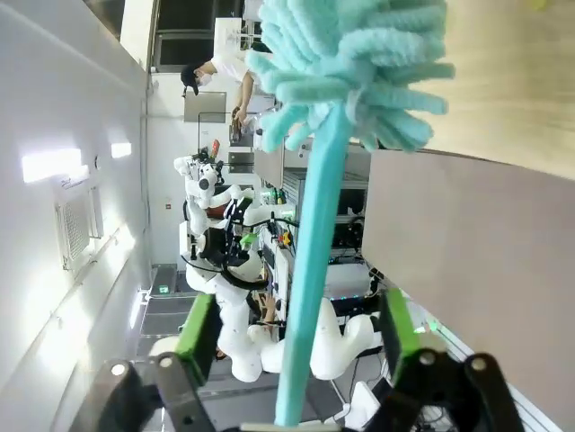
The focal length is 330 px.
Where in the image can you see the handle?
[311, 270]

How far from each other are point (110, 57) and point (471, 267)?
4.579 meters

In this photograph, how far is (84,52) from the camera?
106.29 inches

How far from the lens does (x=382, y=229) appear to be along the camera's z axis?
0.973m

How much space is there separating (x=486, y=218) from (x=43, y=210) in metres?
3.054

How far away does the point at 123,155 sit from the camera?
4498mm

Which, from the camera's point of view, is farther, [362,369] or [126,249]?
[126,249]

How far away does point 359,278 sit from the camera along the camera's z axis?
2.650 m

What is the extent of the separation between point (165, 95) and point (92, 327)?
437.2cm

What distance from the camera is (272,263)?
9.439 ft

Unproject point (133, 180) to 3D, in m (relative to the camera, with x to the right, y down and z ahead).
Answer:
(-2.594, -0.709, 5.036)

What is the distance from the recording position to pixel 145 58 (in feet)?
15.471

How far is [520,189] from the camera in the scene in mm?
479

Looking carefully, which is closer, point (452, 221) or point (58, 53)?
point (452, 221)

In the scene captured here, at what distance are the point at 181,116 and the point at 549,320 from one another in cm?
625.7

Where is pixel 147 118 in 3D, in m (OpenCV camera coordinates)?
(-2.643, -1.975, 5.564)

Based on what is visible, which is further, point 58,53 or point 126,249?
point 126,249

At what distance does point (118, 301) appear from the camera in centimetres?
407.6
